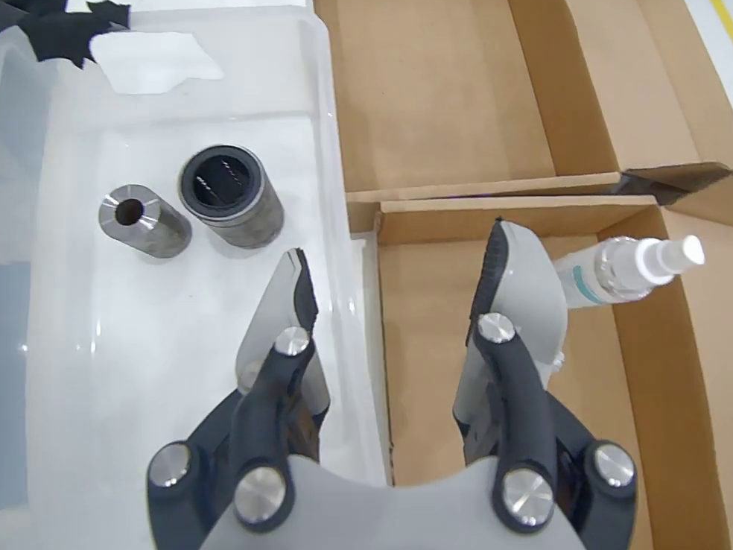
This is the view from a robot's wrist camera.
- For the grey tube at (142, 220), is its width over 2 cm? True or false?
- True
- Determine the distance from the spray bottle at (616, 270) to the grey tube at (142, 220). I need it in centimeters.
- About 29.0 cm
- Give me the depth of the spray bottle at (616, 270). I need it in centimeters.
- About 20.3 cm
